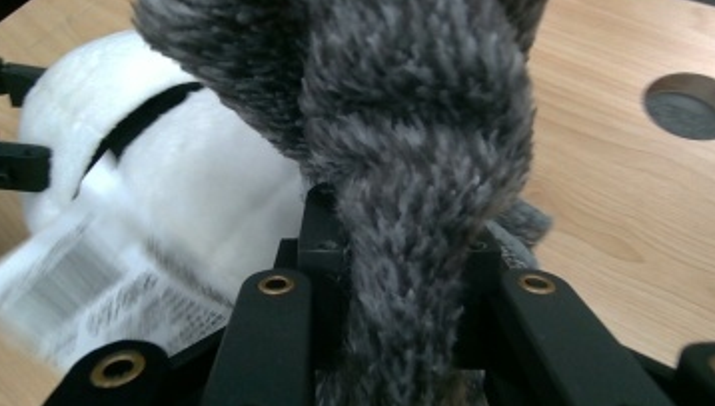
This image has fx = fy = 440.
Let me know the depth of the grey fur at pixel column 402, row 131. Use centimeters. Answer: 7.1 cm from the camera.
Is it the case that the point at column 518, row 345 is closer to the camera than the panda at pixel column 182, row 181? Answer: Yes.
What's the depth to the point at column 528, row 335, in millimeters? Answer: That's 62 mm.
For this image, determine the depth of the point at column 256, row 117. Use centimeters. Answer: 8.6 cm, roughly.
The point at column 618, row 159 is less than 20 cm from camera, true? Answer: No.
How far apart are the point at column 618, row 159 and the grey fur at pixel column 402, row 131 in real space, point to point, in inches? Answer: My estimate is 8.8 in.
